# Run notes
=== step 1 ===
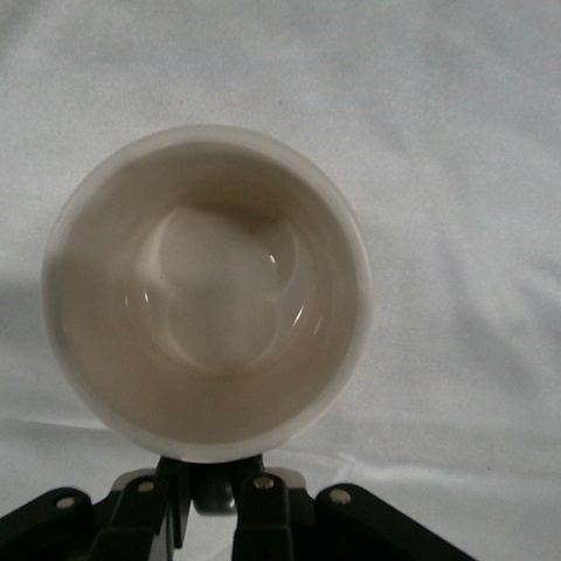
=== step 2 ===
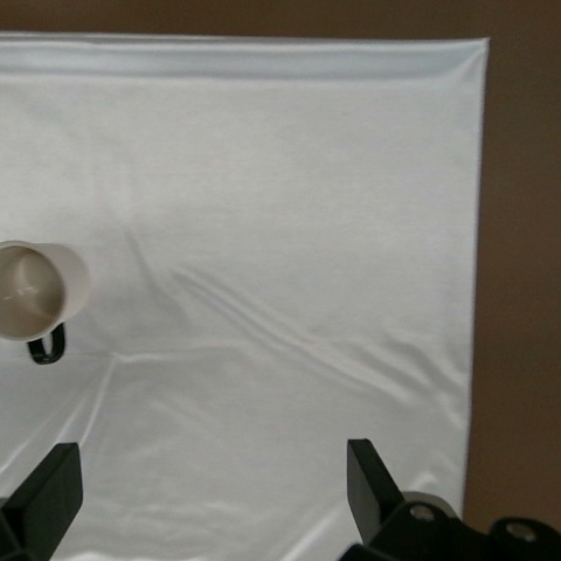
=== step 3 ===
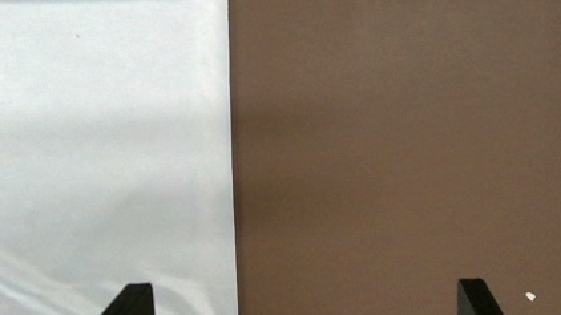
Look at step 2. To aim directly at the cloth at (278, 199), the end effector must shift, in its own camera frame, up.
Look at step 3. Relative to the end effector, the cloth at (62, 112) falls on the left.
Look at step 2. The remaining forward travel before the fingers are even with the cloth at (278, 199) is 30.7 cm.
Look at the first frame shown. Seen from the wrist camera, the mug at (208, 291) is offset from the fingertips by 0.5 cm left.
